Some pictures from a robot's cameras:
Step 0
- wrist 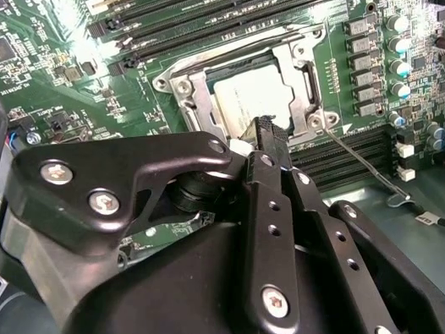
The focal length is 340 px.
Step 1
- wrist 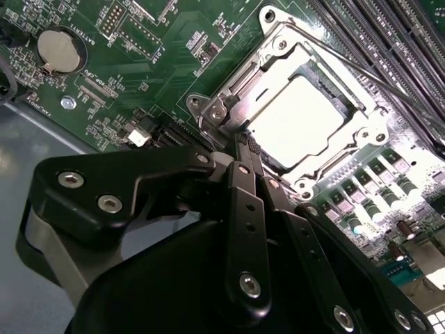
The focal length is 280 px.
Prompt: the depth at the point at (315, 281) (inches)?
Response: around 2.9 inches

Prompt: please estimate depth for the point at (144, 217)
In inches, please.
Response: around 3.9 inches

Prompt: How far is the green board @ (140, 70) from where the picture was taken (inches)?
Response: around 5.6 inches

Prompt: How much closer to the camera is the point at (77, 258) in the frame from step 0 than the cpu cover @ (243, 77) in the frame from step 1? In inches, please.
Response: 2.6 inches

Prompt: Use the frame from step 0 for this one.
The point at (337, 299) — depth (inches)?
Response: around 3.1 inches

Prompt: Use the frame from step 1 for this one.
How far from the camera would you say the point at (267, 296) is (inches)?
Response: around 2.5 inches

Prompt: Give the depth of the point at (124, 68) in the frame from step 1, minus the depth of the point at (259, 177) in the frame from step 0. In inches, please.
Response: 1.1 inches

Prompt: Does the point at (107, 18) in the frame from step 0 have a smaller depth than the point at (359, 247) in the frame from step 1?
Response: yes

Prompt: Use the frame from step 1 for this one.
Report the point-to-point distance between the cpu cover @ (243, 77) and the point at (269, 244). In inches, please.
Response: around 3.3 inches

